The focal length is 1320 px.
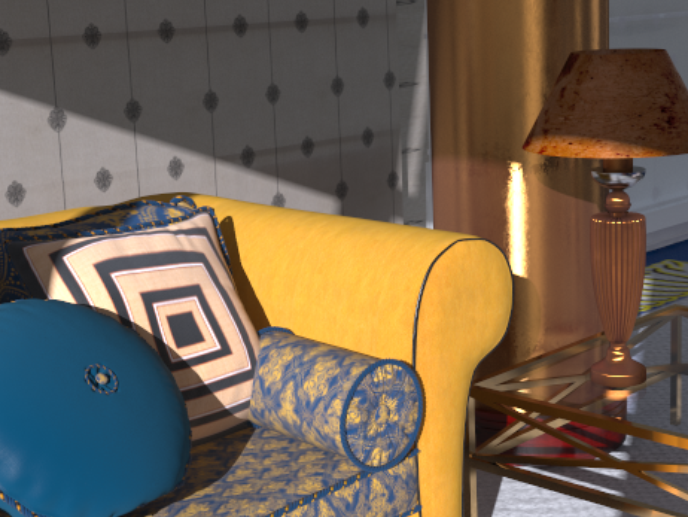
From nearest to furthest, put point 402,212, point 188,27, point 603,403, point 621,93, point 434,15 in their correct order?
point 621,93 < point 434,15 < point 188,27 < point 402,212 < point 603,403

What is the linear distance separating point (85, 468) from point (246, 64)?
121 inches

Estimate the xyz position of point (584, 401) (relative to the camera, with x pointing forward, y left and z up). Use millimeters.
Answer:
(11157, -2039, -1211)

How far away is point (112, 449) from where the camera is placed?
2.17m

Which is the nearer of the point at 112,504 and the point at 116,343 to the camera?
the point at 112,504

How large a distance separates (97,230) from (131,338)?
372 millimetres

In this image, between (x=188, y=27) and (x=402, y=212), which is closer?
(x=188, y=27)

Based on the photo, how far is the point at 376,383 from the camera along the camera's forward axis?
2.47m

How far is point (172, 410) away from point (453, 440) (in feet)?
2.09

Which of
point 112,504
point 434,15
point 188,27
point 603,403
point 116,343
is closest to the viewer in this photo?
point 112,504

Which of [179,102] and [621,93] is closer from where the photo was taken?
[621,93]

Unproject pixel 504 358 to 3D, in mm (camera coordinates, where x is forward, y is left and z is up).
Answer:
(3592, -437, -272)

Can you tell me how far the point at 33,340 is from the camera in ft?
7.28

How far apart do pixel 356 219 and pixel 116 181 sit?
1955 mm

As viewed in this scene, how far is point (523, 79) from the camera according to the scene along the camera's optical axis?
11.2 feet

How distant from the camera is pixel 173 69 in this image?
15.6 feet

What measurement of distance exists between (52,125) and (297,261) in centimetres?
189

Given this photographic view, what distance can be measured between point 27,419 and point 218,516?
0.42 metres

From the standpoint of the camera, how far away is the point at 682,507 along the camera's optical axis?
331cm

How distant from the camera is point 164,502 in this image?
244 centimetres

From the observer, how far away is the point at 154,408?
2275 mm

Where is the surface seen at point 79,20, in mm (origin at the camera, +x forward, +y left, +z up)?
(4463, 889, 802)

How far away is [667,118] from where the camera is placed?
2.88 m
